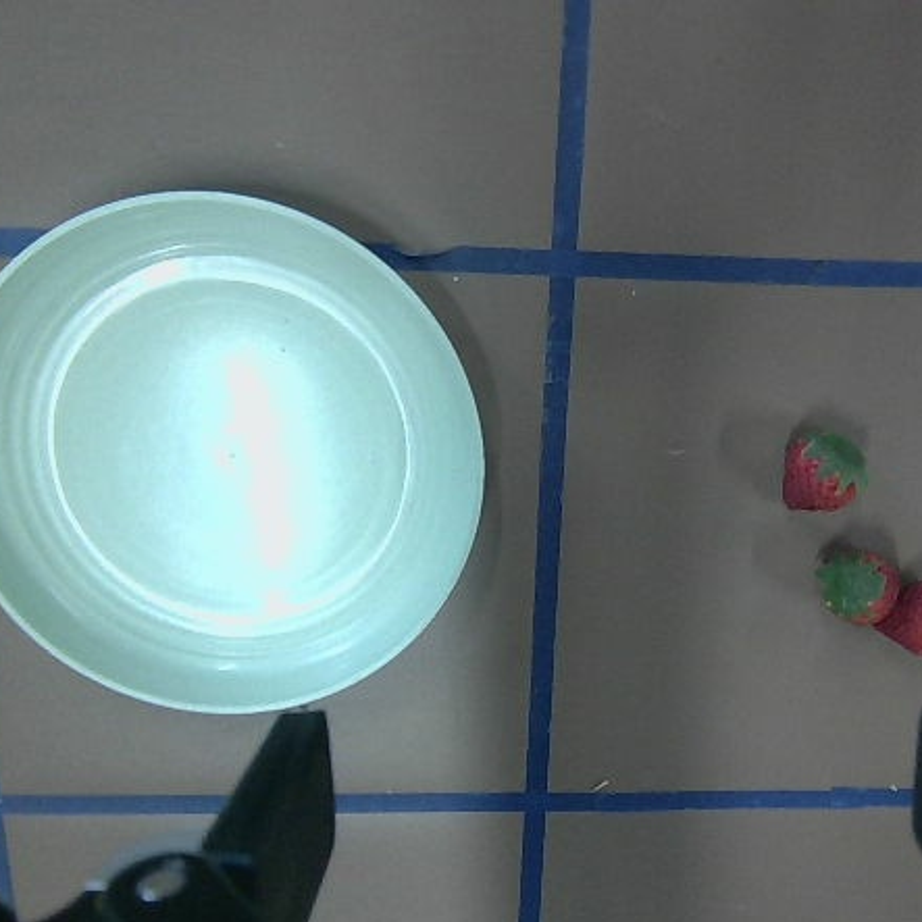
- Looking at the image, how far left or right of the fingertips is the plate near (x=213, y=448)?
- 14.7 cm to the left
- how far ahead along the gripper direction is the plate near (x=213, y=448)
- 22.0 cm
